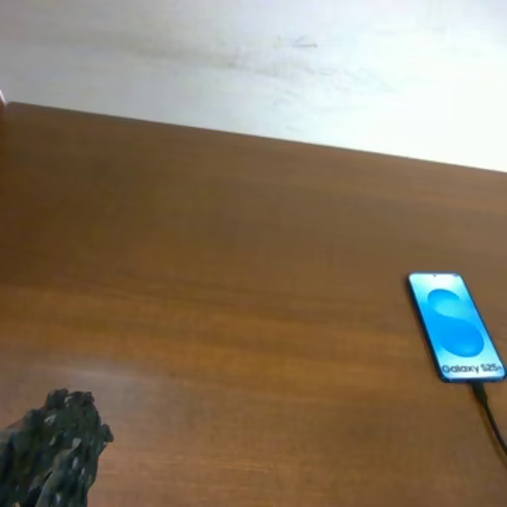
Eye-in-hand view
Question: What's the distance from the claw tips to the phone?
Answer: 17.4 inches.

